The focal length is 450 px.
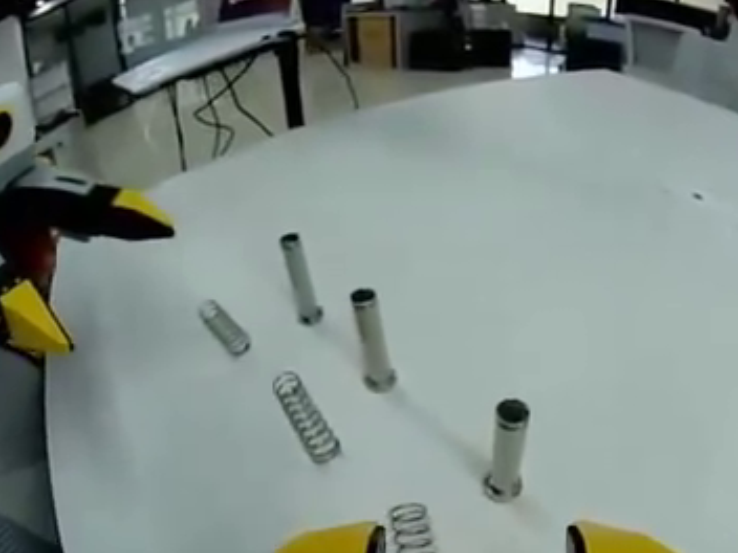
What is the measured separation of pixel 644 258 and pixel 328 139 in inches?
16.77

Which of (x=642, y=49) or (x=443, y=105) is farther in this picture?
(x=642, y=49)

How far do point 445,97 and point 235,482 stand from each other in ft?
2.24

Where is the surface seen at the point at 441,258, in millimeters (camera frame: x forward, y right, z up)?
(317, 51, 13)

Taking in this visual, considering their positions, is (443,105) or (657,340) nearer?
(657,340)

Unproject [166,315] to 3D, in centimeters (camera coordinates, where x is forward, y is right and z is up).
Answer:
(31.1, -15.4, -2.4)

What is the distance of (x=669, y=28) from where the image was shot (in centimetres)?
176.8

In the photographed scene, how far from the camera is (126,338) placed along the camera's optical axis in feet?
0.98

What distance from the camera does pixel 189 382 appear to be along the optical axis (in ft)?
0.83

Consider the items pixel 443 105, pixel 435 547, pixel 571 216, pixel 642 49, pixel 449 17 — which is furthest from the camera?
pixel 449 17

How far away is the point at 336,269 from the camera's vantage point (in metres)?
0.32

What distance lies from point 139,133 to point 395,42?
9.050 feet

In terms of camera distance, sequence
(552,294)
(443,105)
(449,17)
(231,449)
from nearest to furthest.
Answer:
1. (231,449)
2. (552,294)
3. (443,105)
4. (449,17)

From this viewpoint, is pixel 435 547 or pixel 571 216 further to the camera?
pixel 571 216

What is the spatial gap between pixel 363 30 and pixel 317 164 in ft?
16.07

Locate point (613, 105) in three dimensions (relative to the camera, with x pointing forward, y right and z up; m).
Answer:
(0.658, 0.407, 0.318)

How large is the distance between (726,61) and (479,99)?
2.361 ft

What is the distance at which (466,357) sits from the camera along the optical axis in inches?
9.27

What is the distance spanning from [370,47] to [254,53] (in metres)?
4.69

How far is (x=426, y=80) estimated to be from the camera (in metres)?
4.03

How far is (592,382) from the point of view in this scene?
206 millimetres

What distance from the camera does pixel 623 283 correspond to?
268 millimetres

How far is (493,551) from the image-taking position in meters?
0.15
